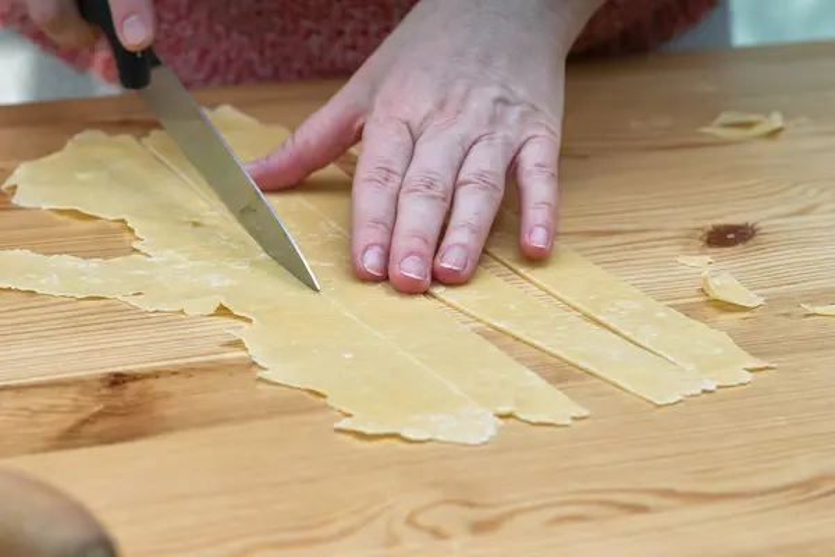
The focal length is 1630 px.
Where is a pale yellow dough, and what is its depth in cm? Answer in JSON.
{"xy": [551, 329], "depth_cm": 77.3}
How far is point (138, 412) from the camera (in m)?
0.714
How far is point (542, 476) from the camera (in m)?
0.677
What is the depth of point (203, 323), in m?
0.781
